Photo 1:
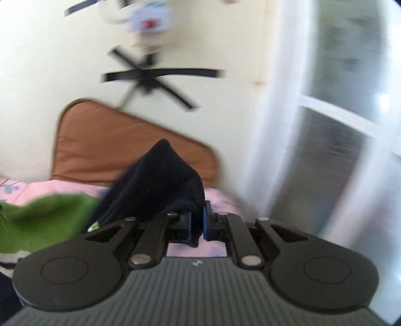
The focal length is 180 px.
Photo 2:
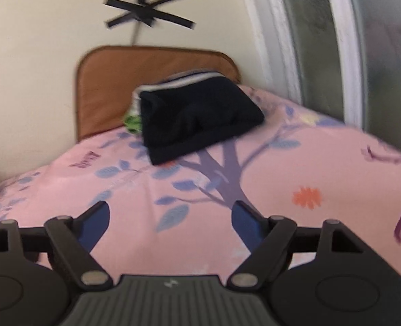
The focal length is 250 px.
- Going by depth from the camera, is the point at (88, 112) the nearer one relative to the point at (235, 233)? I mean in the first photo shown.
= nope
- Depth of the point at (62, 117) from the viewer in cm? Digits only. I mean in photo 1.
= 31.6
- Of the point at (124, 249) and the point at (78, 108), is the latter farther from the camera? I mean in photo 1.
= yep
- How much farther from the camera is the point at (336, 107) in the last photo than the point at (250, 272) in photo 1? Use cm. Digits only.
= 40.3
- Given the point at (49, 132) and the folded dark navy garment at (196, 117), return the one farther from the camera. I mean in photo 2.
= point at (49, 132)
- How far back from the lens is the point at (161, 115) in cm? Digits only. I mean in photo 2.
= 34.4
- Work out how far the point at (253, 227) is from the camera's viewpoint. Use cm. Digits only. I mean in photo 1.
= 8.5
